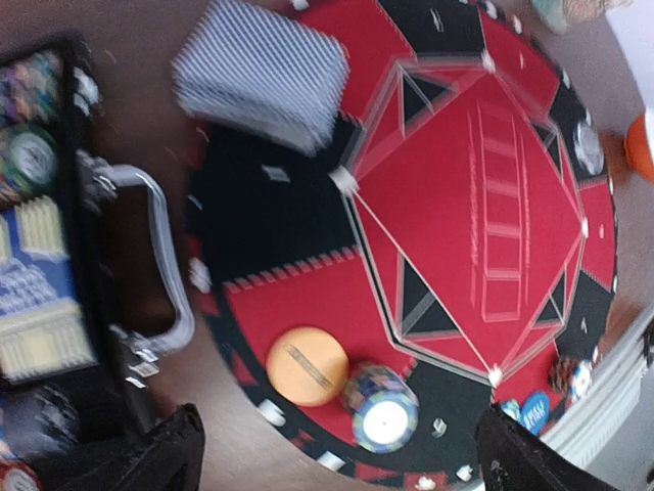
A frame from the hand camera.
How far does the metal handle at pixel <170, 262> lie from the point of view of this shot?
178 mm
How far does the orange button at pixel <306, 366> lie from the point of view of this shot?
204 mm
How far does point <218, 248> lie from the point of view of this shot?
193 mm
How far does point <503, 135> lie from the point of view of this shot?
274 mm
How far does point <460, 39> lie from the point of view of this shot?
266 mm
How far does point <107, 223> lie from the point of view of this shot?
172 mm
